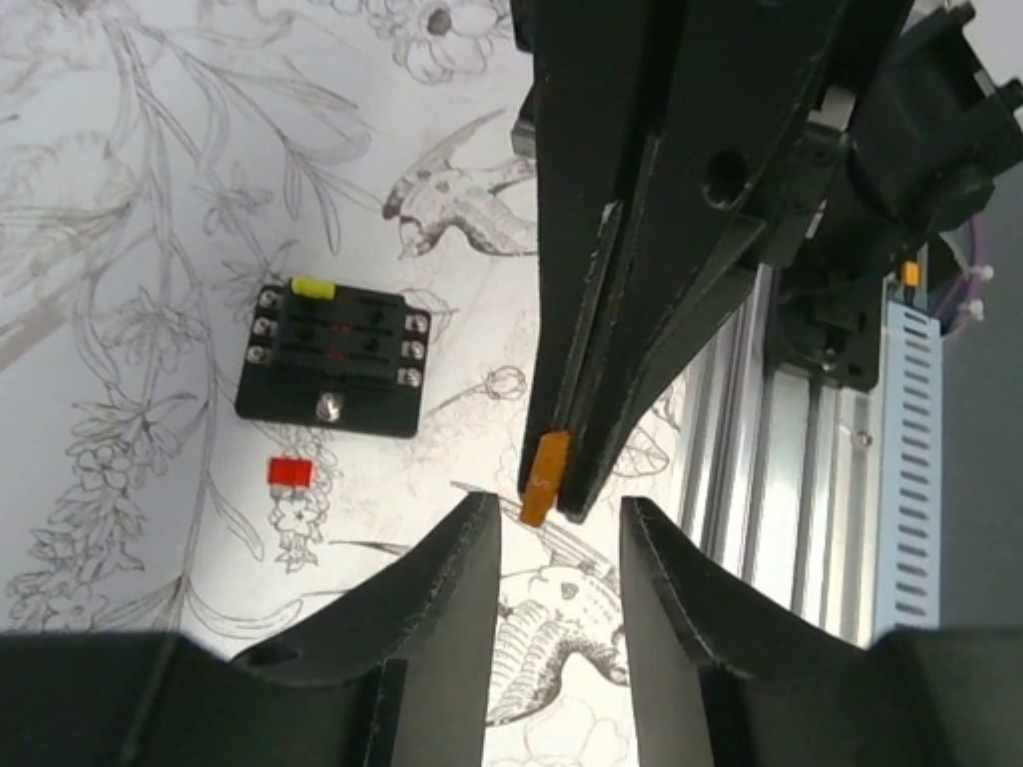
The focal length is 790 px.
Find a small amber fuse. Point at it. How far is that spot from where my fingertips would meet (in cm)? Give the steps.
Where the fingertips would meet: at (533, 510), depth ≈ 15.0 cm
Small amber fuse: at (554, 444), depth ≈ 15.7 cm
Ahead = object depth − fingertip depth = 15.7 − 15.0 = 0.7 cm
Right of the fingertips ≈ 0.4 cm
Down from the fingertips ≈ -1.2 cm
Distance = √(ahead² + right² + down²) = √(0.7² + 0.4² + (-1.2)²) = 1.4 cm
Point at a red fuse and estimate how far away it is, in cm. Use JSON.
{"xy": [288, 472], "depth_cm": 36.2}
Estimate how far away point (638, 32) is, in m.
0.125
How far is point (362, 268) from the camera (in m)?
0.412
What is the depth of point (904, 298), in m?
0.498
